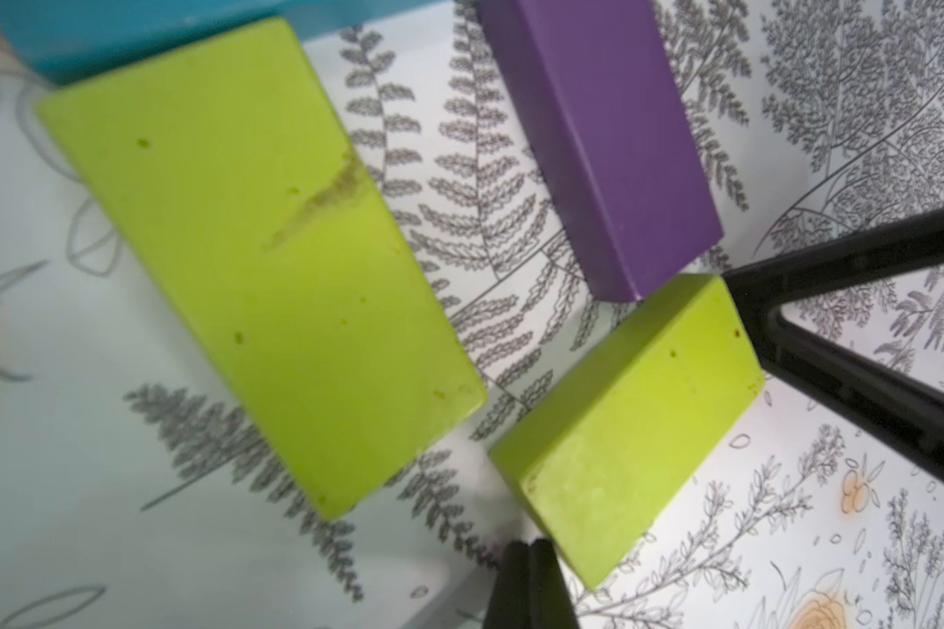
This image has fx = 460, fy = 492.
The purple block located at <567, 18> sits 0.08 meters from the camera.
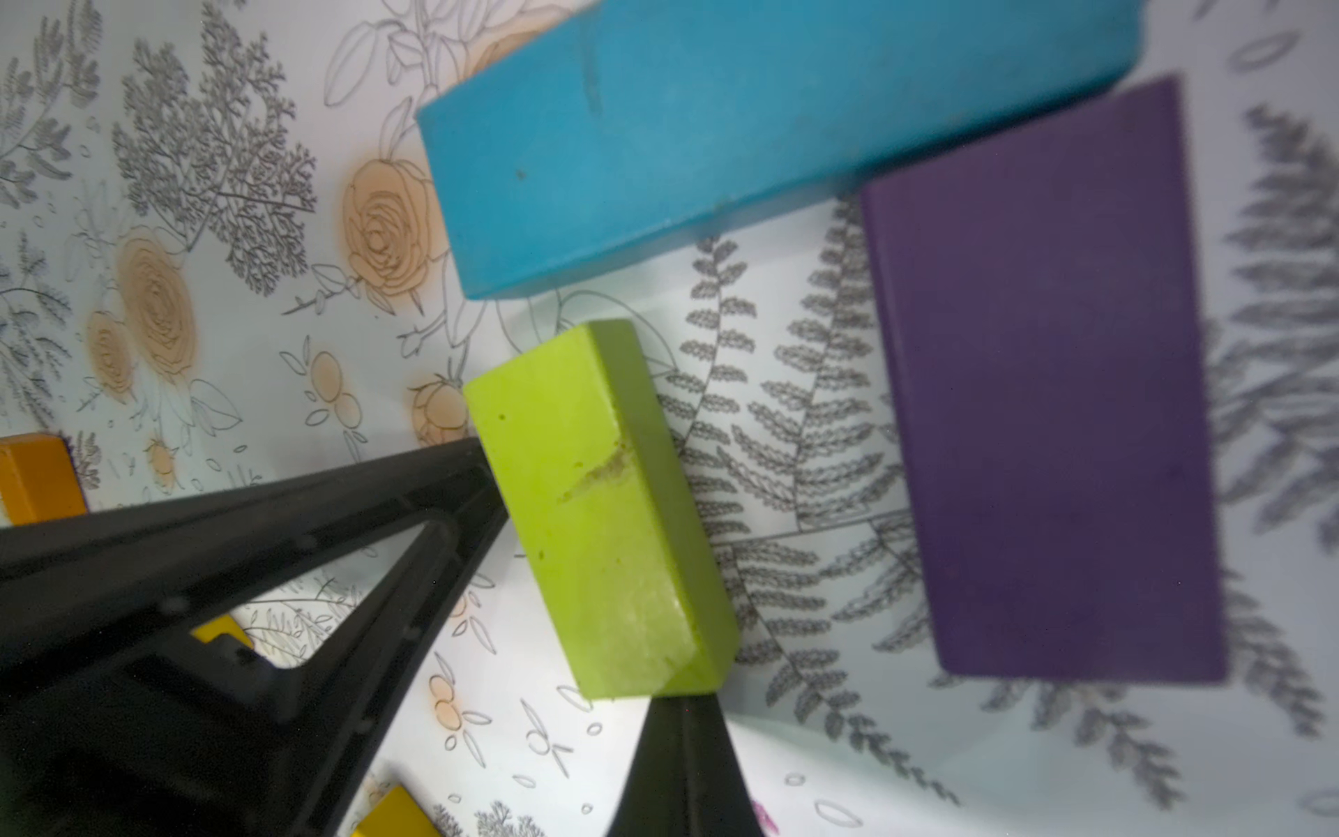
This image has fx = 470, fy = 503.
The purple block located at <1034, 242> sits 0.05 meters from the camera.
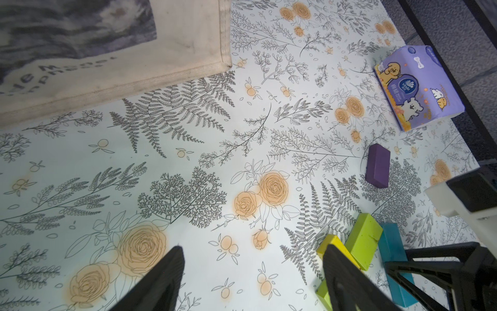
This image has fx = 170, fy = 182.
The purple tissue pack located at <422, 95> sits 0.30 meters from the camera.
